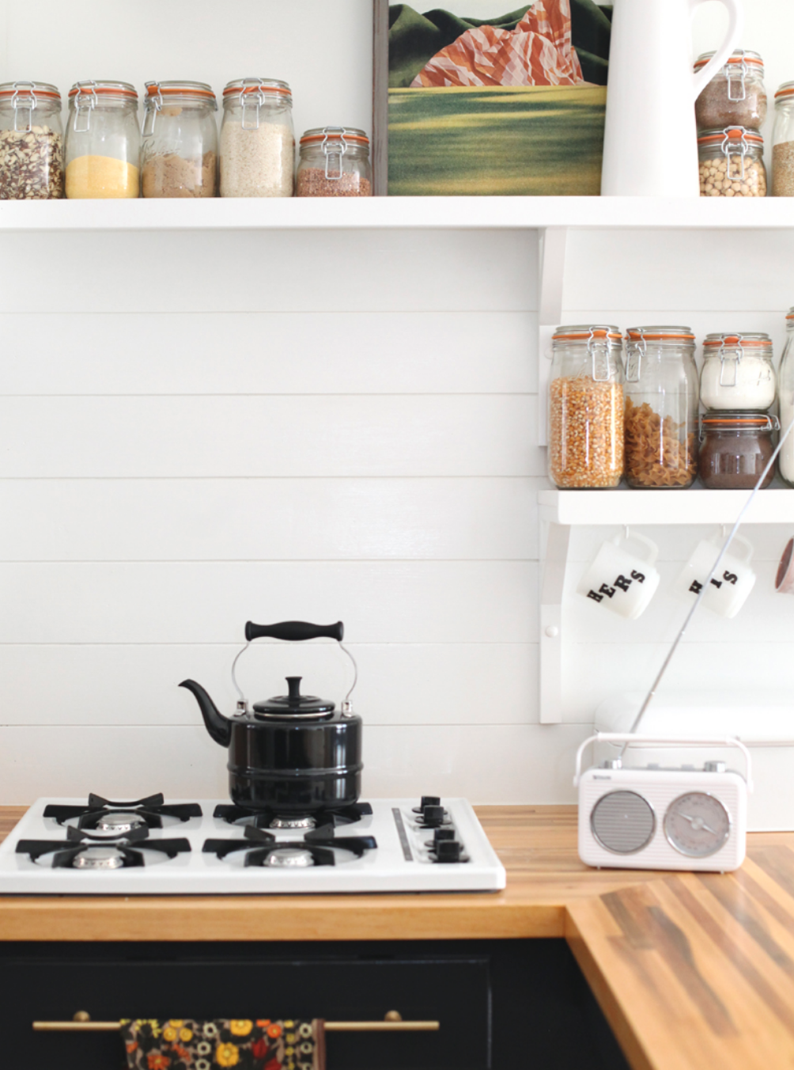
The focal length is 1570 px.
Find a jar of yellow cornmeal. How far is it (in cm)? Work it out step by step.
Position in the image: (103, 140)
Endpoints: (102, 196), (103, 81)
Size in pixels = √((103 - 102)² + (196 - 81)²) = 115 px
Real size ≈ 16.1 cm
Distance from the camera = focal length · real size / size in pixels = 1570 · 16.1 / 115 = 219.8 cm
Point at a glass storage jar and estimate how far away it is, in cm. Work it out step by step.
Position in the image: (584, 406)
Endpoints: (584, 485), (587, 327)
Size in pixels = √((587 - 584)² + (485 - 327)²) = 158 px
Real size ≈ 22.1 cm
Distance from the camera = focal length · real size / size in pixels = 1570 · 22.1 / 158 = 219.6 cm
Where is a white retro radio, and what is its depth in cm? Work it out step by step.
Position in the image: (662, 811)
Endpoints: (580, 805), (745, 815)
Size in pixels = √((745 - 580)² + (815 - 805)²) = 165 px
Real size ≈ 21.6 cm
Distance from the camera = focal length · real size / size in pixels = 1570 · 21.6 / 165 = 205.5 cm
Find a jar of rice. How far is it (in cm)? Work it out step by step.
Position in the image: (256, 139)
Endpoints: (256, 196), (258, 78)
Size in pixels = √((258 - 256)² + (196 - 78)²) = 118 px
Real size ≈ 16.6 cm
Distance from the camera = focal length · real size / size in pixels = 1570 · 16.6 / 118 = 220.9 cm
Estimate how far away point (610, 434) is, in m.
2.176
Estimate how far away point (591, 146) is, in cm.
228.6
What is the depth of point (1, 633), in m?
2.384
